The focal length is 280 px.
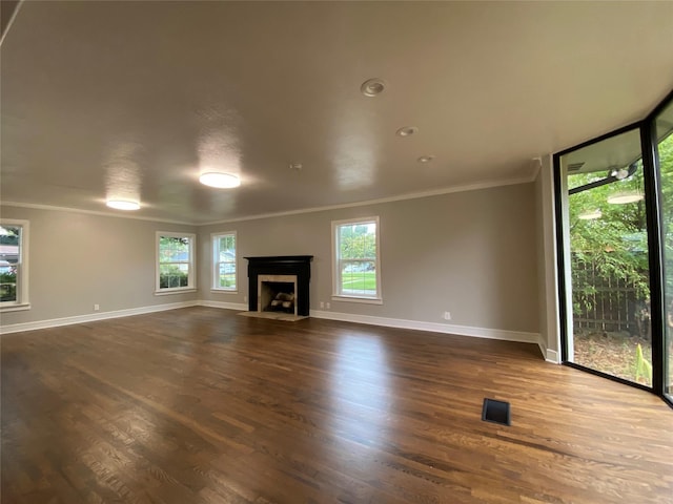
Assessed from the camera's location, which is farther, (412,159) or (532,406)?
(412,159)

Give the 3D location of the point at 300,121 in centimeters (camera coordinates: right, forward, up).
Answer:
(-31, 245, 114)

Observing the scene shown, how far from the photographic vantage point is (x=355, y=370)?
3.27 m

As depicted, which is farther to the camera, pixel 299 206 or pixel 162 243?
pixel 162 243

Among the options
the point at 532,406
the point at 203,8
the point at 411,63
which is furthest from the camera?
the point at 532,406

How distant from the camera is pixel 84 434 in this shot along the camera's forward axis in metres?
2.08

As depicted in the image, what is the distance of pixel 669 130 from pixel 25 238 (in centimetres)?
920

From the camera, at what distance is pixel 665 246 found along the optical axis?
246cm

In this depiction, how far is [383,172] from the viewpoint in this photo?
3.95 m

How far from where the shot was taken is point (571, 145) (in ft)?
10.3

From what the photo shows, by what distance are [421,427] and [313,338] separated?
2715 millimetres

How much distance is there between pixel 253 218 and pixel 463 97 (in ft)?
20.2

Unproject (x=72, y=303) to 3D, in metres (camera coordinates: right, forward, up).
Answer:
(-5.61, 5.98, -1.10)

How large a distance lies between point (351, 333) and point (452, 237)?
2400 millimetres

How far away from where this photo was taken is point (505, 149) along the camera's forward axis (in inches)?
126

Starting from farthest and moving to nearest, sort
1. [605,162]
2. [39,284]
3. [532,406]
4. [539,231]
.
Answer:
[39,284] > [539,231] > [605,162] > [532,406]

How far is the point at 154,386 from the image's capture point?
9.44ft

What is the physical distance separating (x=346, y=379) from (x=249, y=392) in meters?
0.99

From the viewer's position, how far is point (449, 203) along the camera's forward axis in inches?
192

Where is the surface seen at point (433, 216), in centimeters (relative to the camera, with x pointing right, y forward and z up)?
(173, 501, 63)

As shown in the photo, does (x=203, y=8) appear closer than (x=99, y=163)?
Yes

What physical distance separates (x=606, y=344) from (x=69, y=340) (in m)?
7.48

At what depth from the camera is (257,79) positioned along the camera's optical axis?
1.87 m
